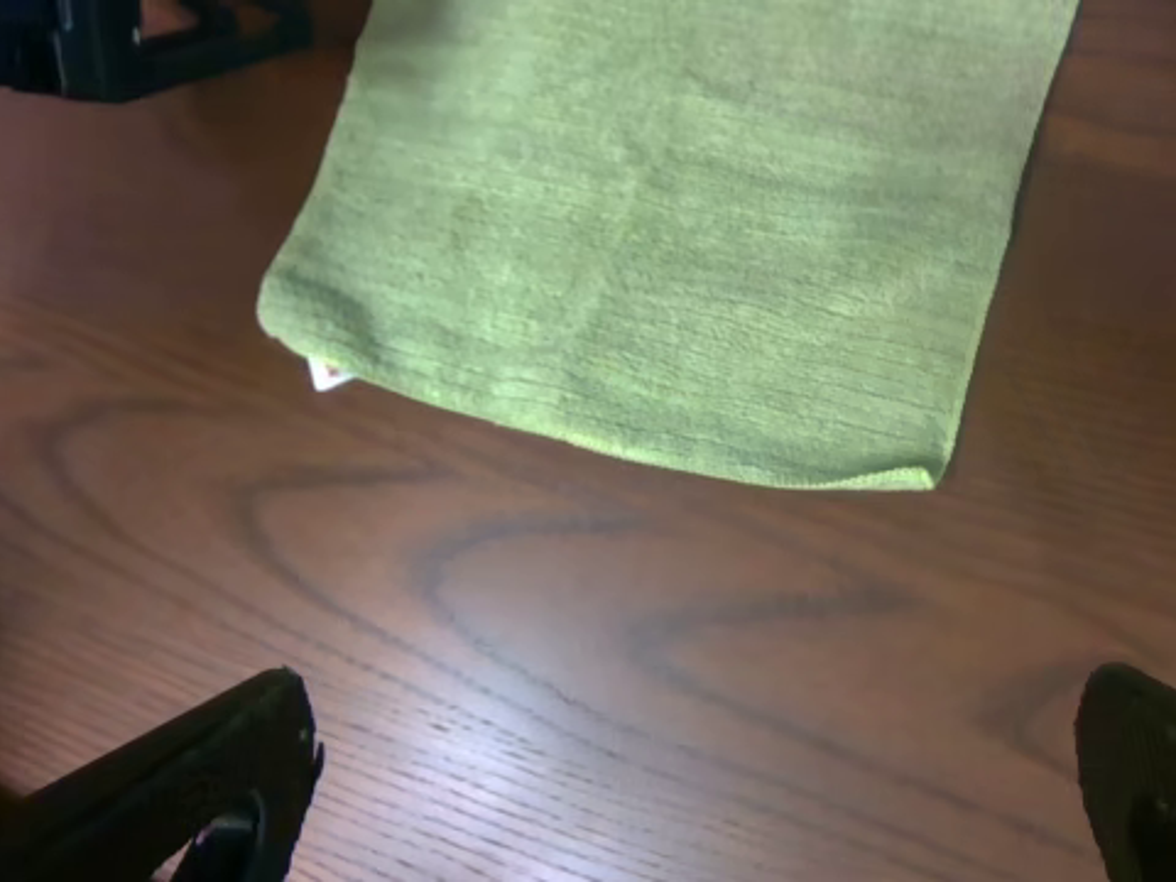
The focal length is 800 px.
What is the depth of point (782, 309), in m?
0.318
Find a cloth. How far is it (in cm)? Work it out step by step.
Position in the image: (645, 246)
Endpoints: (285, 243), (1005, 243)
Size in the image = 1005 − 285 = 720 px
Real size ≈ 31.3 cm
Depth = focal length × real size ÷ size in the image = 800 × 31.3 ÷ 720 = 34.8 cm
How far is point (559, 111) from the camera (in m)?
0.349
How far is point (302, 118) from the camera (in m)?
0.373
